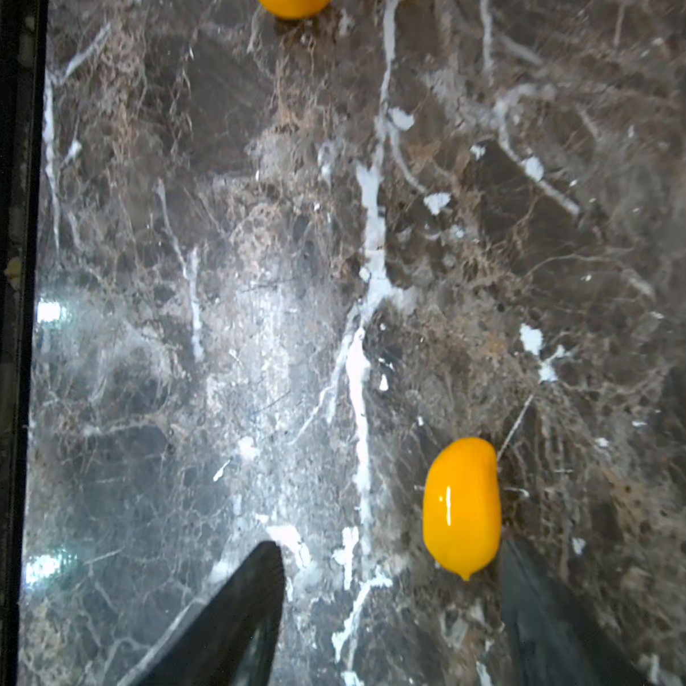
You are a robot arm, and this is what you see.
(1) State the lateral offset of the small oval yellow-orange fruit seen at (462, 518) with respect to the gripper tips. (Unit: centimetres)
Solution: right by 2.3
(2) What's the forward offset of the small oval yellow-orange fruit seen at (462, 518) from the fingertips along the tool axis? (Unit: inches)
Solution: 0.8
